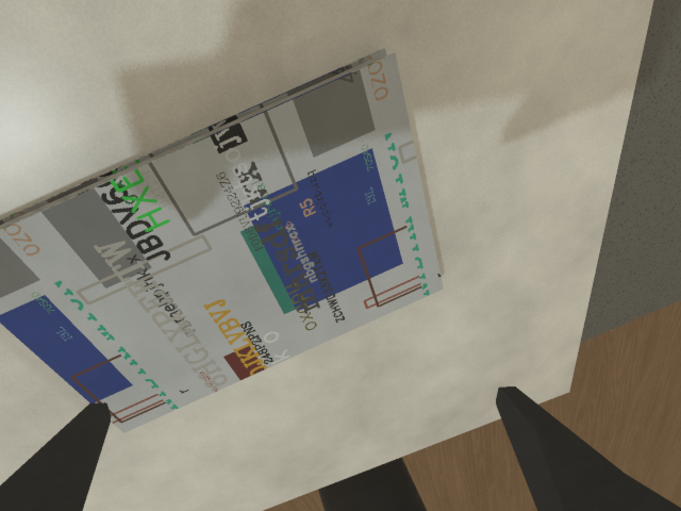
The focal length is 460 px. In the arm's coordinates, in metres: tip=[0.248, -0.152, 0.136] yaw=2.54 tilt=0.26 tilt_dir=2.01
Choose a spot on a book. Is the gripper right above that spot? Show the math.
Book: pixel (217, 248)
Where the gripper would land: (253, 242)
Offset right in the image ≈ -0.014 m
Offset up in the image ≈ 0.000 m
Image right, in the arm's axes = (cos(yaw), sin(yaw)) = (cos(2.54), sin(2.54)) = (-0.824, 0.566)
Image up, in the arm's axes = (-sin(yaw), cos(yaw)) = (-0.566, -0.824)
Move = offset right × image right + offset up × image up = -0.014 × (-0.824, 0.566) + 0.000 × (-0.566, -0.824) = (0.012, -0.008) m
Goal = tip + move = (0.248, -0.152) + (0.012, -0.008) = (0.260, -0.160) m
Length of the move = √(0.012² + (-0.008)²) = 0.014 m
Lined up (within 0.02 m)? 0.014 < 0.02, so yes
